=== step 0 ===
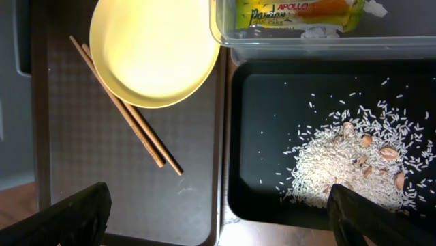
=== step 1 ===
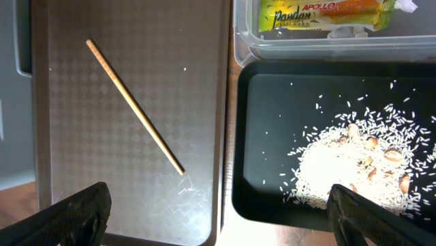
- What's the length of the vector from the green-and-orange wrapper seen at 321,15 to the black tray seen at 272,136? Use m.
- Roughly 0.149 m in a straight line.
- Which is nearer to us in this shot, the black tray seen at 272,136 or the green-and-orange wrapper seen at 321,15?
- Pretty sure it's the green-and-orange wrapper.
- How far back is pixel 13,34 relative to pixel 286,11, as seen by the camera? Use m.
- It's 0.053 m farther away.
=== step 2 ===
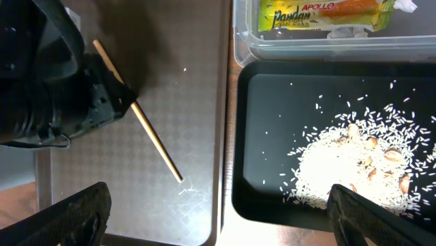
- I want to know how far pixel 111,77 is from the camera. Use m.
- 0.225 m, roughly.
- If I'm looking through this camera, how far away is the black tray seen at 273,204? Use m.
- The black tray seen at 273,204 sits about 0.291 m away.
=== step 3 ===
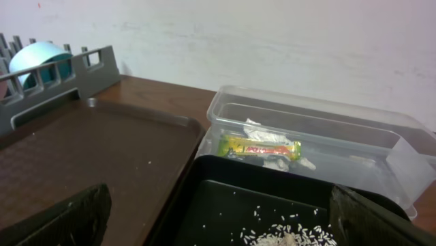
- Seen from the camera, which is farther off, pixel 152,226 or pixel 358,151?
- Pixel 358,151, it's more distant.
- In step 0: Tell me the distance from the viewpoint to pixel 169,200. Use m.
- Depth: 0.321 m.
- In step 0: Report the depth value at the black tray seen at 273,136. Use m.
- Close to 0.287 m.
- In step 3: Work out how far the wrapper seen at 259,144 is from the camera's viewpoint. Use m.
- Its depth is about 0.330 m.
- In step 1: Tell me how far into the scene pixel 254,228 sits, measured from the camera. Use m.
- Estimated at 0.297 m.
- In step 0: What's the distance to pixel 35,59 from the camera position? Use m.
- Depth: 0.340 m.
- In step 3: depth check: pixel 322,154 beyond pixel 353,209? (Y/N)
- Y
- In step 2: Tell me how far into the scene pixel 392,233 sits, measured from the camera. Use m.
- I'd estimate 0.062 m.
